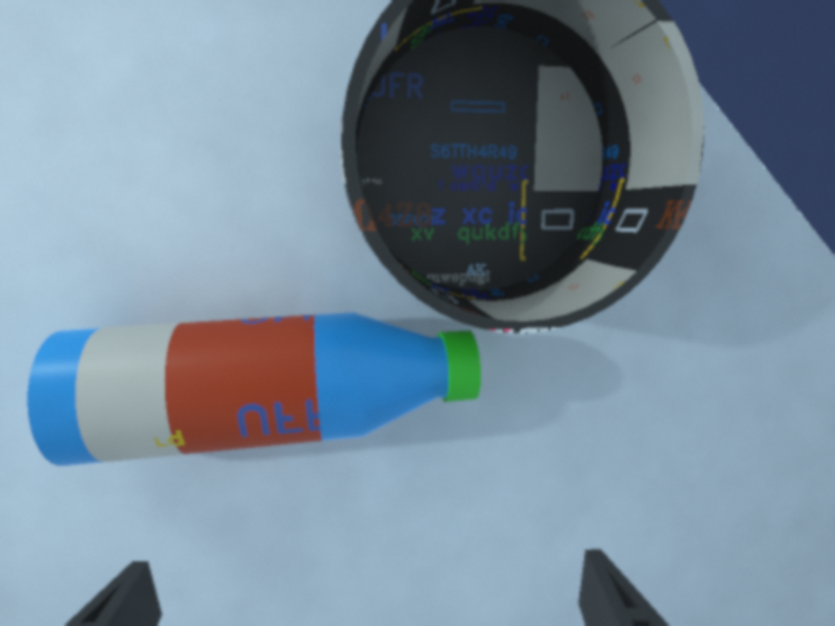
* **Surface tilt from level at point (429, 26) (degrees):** 85°
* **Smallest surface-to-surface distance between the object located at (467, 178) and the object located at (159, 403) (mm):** 8 mm
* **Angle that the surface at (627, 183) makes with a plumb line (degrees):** 4°
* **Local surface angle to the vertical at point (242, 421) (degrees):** 75°
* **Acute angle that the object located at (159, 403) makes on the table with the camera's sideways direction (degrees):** 2°
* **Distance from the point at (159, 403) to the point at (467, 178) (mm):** 153 mm
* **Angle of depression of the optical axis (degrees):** 76°
